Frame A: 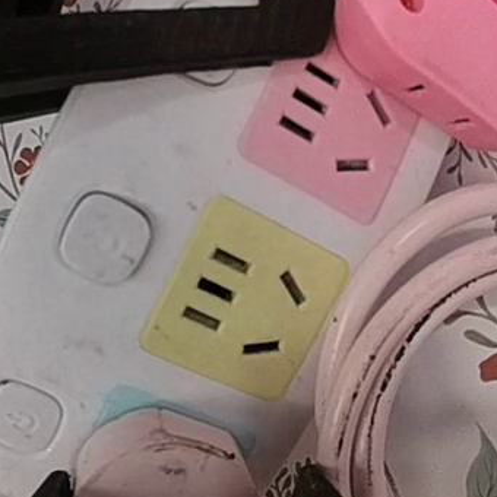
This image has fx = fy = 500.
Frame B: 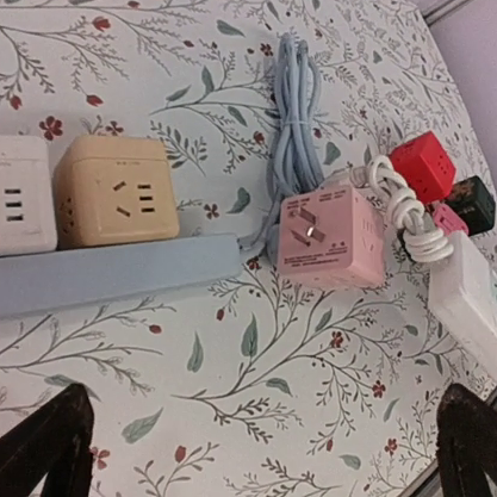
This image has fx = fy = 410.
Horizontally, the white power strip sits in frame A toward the left.
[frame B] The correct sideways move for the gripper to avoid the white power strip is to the left.
